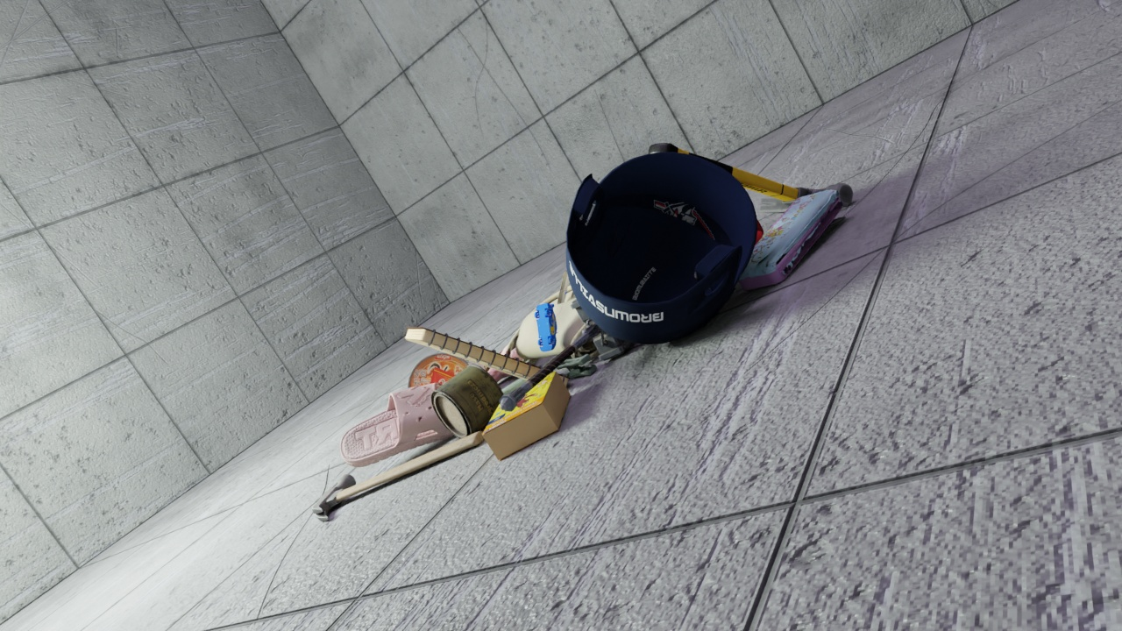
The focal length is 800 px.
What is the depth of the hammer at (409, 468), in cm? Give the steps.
Edges: (314, 513), (477, 432)
Actual size across the line of sight ≈ 27.4 cm
Apparent size = √((477 − 314)² + (513 − 432)²) = 182 px
Distance = focal length × actual size ÷ apparent size = 800 × 27.4 ÷ 182 = 120.4 cm
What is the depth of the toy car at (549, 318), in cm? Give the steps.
Edges: (558, 291), (550, 350)
Actual size across the line of sight ≈ 9.2 cm
Apparent size = √((558 − 550)² + (350 − 291)²) = 60 px
Distance = focal length × actual size ÷ apparent size = 800 × 9.2 ÷ 60 = 122.7 cm
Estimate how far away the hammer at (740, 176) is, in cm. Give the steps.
Edges: (650, 153), (852, 199)
Actual size across the line of sight ≈ 31.6 cm
Apparent size = √((852 − 650)² + (199 − 153)²) = 207 px
Distance = focal length × actual size ÷ apparent size = 800 × 31.6 ÷ 207 = 122.1 cm
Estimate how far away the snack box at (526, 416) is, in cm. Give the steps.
Edges: (488, 445), (569, 391)
Actual size across the line of sight ≈ 12.7 cm
Apparent size = √((569 − 488)² + (445 − 391)²) = 97 px
Distance = focal length × actual size ÷ apparent size = 800 × 12.7 ÷ 97 = 104.7 cm
